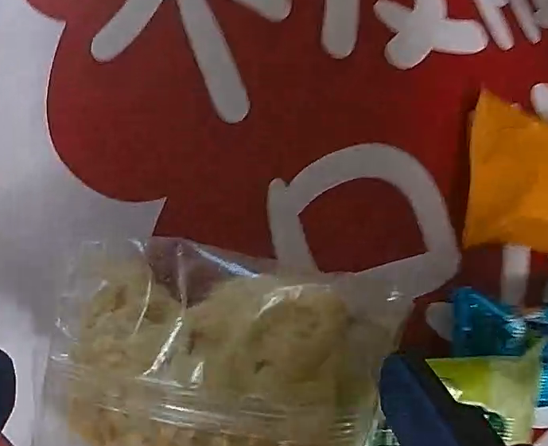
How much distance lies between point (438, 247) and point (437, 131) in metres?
0.04

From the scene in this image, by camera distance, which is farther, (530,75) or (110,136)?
(530,75)

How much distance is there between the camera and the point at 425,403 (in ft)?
0.31

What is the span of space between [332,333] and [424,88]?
90 millimetres

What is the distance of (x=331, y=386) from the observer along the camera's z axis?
0.368ft

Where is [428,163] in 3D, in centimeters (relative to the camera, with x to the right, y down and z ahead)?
(5.0, -1.9, 15.2)

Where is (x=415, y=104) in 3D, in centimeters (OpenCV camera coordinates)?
(4.8, -3.8, 15.5)

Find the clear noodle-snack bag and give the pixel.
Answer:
[211,382]

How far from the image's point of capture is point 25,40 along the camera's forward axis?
0.463ft

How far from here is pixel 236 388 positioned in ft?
0.36

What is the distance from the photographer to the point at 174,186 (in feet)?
0.46

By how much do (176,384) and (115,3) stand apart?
0.12 metres

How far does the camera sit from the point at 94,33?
0.474ft

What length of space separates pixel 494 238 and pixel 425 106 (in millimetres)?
48

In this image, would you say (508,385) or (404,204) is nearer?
(508,385)

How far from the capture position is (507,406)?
0.11 m

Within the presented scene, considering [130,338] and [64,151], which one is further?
[64,151]

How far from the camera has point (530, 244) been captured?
0.14 metres
